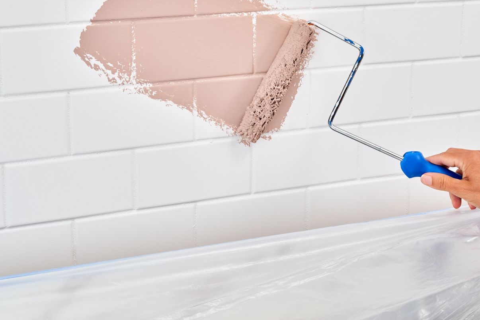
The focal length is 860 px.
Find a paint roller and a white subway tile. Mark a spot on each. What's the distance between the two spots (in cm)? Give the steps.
Paint roller: pixel (282, 81), depth ≈ 107.7 cm
White subway tile: pixel (67, 187), depth ≈ 103.5 cm
Gap across the image ≈ 28.8 cm
Depth gap = 107.7 − 103.5 = 4.2 cm
Total distance = √(gap across the image² + depth gap²) = √(28.8² + 4.2²) = 29.1 cm
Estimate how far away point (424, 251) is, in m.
1.075
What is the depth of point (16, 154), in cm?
100.8
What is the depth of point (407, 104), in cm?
118.1
